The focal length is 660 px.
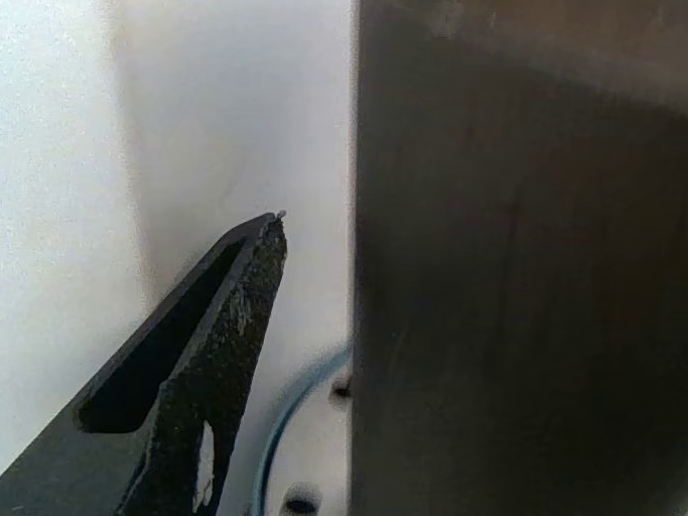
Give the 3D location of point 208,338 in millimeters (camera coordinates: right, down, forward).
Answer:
(-19, 12, 102)

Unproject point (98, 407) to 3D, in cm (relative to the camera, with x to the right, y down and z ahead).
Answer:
(-3.2, 2.0, 9.4)

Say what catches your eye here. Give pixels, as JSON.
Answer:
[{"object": "cup", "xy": [604, 296]}]

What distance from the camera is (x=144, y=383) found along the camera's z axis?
100 millimetres

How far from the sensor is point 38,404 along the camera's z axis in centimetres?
14.6

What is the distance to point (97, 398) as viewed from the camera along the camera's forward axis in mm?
95

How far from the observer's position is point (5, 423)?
0.485 feet

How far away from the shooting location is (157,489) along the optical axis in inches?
3.38

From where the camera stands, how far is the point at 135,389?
9.9 cm

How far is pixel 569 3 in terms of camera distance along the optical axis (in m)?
0.110

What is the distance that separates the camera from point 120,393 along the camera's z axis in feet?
0.319
